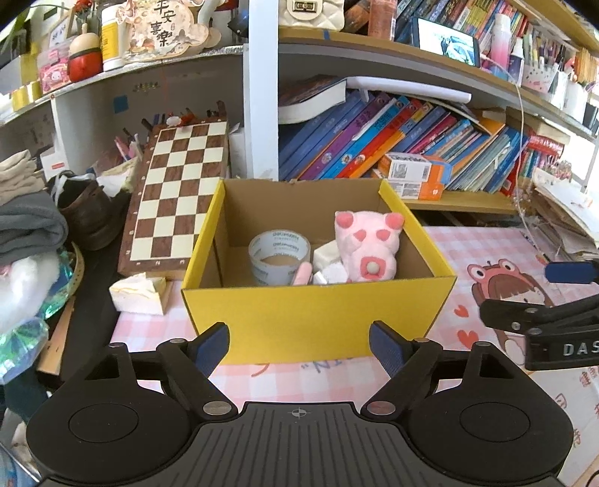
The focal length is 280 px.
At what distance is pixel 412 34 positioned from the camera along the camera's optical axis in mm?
337

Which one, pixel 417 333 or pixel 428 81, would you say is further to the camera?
pixel 428 81

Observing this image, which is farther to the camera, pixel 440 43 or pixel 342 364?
pixel 440 43

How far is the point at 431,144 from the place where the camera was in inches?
19.46

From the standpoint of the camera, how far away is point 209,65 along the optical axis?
1.713 ft

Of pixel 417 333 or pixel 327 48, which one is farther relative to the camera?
pixel 327 48

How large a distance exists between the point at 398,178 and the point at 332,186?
0.171 m

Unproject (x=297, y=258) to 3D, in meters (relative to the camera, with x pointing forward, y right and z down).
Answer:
(0.411, -0.004, -0.001)

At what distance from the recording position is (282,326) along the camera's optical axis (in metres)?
0.240

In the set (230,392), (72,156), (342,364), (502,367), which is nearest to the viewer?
(502,367)

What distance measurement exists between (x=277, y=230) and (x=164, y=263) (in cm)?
16.4

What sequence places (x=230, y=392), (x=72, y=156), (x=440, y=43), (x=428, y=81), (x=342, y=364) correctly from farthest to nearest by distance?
(x=428, y=81), (x=72, y=156), (x=440, y=43), (x=342, y=364), (x=230, y=392)

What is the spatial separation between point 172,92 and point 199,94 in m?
0.074

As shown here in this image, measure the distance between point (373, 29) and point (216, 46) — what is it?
0.248 metres

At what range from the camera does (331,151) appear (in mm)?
493

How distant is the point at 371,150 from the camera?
499 mm

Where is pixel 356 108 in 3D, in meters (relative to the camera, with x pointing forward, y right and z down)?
(0.451, 0.103, -0.274)

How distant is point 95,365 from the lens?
0.069 meters

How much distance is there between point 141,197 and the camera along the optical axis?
368 millimetres

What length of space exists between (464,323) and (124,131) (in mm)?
765

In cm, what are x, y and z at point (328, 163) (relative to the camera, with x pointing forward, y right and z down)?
(50.7, 5.3, -18.1)

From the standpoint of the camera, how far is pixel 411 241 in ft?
1.002

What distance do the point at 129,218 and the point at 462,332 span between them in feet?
1.620
